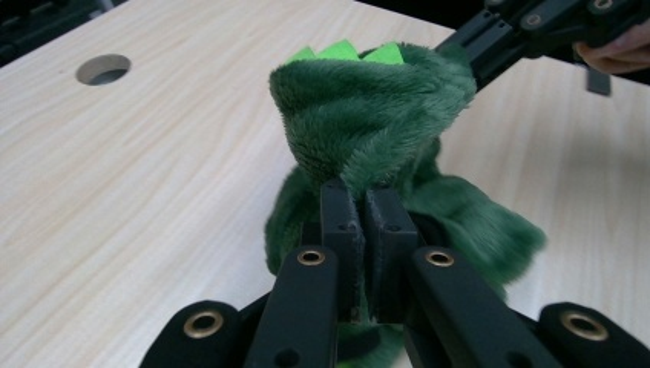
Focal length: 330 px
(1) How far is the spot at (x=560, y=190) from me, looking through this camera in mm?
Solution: 254 mm
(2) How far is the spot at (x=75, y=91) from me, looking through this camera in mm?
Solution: 304 mm
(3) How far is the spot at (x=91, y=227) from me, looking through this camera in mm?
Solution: 225 mm
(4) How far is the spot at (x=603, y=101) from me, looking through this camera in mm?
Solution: 316 mm
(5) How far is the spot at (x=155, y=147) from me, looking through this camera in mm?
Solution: 267 mm
